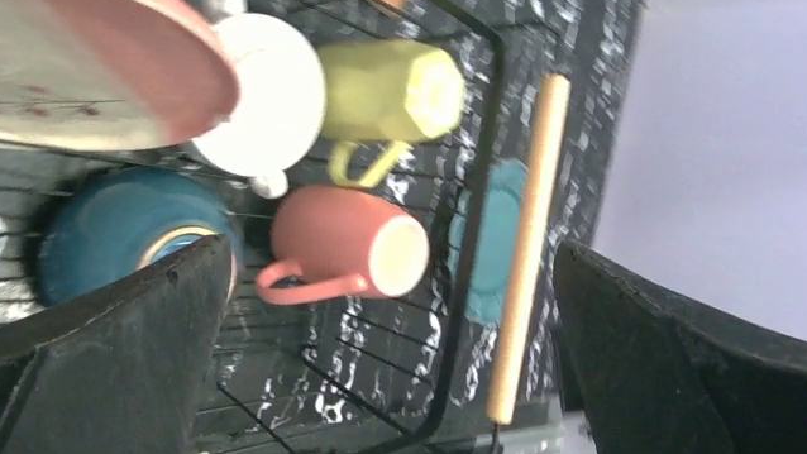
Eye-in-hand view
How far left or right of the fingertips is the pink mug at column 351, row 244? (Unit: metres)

Left by 0.031 m

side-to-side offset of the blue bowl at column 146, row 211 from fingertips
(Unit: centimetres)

Left by 14.3 cm

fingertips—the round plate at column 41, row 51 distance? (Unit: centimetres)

17.7 cm

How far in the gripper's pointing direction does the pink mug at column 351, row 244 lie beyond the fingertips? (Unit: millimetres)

126 mm

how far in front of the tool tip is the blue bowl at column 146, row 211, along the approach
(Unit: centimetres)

10.4 cm

